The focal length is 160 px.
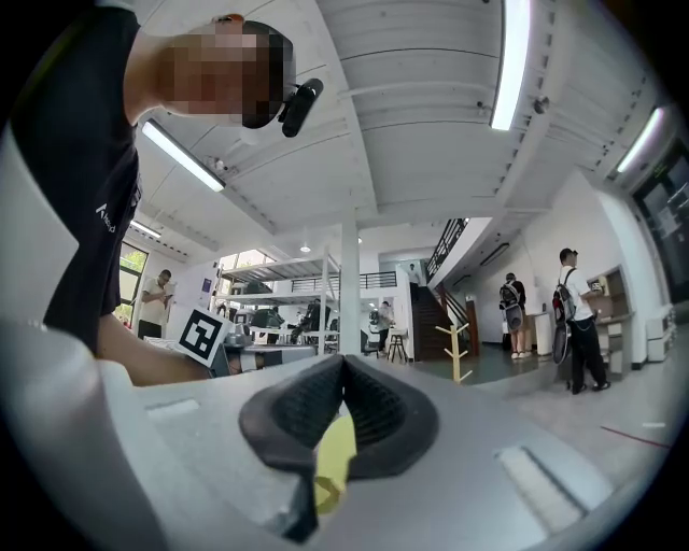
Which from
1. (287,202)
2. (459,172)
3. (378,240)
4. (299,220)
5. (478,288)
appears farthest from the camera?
(378,240)

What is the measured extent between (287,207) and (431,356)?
4.636 metres

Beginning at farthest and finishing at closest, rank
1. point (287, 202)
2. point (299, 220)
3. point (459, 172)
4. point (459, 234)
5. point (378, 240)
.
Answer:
point (378, 240), point (459, 234), point (299, 220), point (287, 202), point (459, 172)

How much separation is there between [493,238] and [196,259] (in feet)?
28.263

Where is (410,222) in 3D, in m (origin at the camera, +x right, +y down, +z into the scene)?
(1.105, -0.877, 2.592)

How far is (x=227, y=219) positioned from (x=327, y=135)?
104.14 inches

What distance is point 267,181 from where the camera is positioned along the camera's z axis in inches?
83.00

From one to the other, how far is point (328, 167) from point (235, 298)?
2.431 m

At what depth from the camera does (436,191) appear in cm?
222.3

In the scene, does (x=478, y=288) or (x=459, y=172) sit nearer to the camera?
(x=459, y=172)

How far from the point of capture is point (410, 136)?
4.836 feet

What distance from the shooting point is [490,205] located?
212.2 centimetres

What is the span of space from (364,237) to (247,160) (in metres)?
7.631

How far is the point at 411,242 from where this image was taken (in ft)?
28.899

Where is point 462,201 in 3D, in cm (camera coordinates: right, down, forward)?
(196.5, -121.4, 226.8)

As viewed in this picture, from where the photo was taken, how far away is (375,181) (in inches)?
85.11

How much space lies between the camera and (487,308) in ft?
14.378

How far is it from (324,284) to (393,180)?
1.771 meters

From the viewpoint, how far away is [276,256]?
815.7 centimetres

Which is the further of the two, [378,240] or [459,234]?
[378,240]

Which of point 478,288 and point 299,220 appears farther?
point 478,288

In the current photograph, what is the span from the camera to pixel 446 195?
227.1 cm

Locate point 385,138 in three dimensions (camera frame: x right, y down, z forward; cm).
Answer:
(46.6, -157.0, 153.7)
